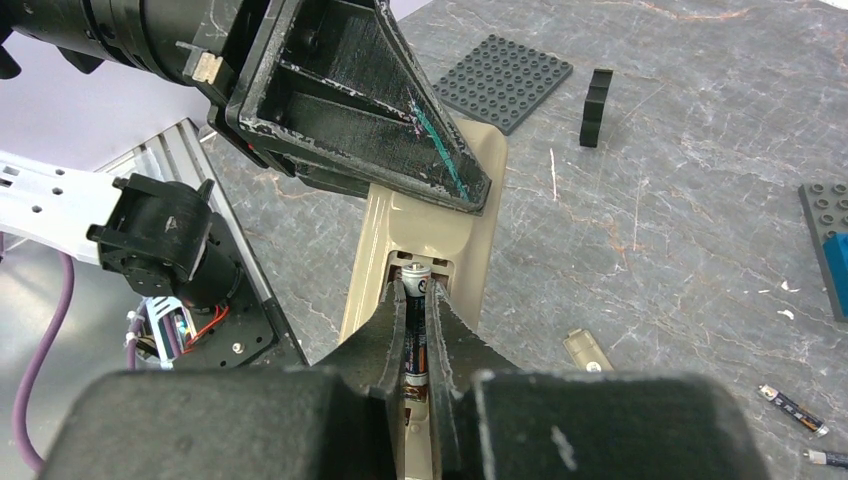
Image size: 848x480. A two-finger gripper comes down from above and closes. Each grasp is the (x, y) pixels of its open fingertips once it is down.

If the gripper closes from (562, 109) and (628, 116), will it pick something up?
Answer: Yes

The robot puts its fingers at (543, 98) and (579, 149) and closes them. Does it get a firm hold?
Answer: No

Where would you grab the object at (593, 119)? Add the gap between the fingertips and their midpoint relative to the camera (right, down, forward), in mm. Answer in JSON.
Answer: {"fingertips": [[575, 106], [615, 111]], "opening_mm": 39, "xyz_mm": [177, -134, 438]}

